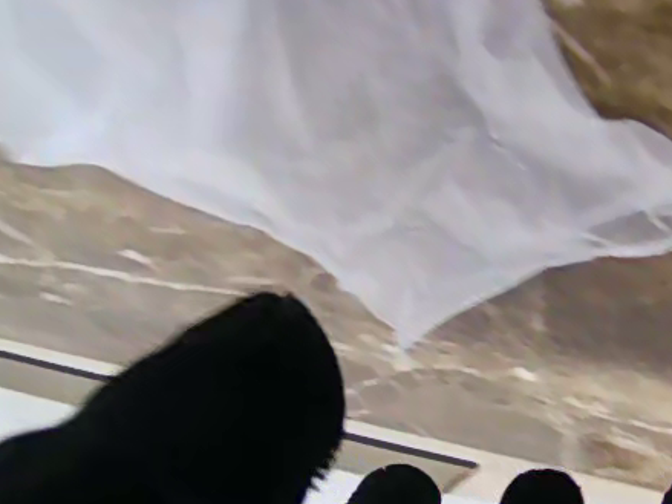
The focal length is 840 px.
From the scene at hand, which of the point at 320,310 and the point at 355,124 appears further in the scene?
the point at 320,310

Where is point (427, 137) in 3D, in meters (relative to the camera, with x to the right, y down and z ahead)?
(0.021, -0.024, 0.184)

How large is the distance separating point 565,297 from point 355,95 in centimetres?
8.6

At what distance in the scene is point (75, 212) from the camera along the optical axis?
0.935ft

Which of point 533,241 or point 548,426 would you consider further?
point 548,426

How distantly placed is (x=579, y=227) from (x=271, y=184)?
7.2cm

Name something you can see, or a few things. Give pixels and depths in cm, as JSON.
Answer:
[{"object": "glove", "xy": [212, 34], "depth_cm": 17.2}]

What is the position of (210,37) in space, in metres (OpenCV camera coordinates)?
(-0.023, -0.040, 0.173)

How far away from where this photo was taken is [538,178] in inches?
7.12

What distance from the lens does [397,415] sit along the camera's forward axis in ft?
1.13

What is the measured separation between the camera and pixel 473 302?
0.745 feet

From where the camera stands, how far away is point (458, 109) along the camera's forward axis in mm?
176

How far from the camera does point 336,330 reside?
0.963ft

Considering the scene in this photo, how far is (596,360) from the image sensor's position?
0.818ft

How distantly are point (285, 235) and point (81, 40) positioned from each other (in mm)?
68

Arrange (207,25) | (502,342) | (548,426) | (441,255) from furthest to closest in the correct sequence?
(548,426) > (502,342) > (441,255) > (207,25)

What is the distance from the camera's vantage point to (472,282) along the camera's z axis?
8.62 inches
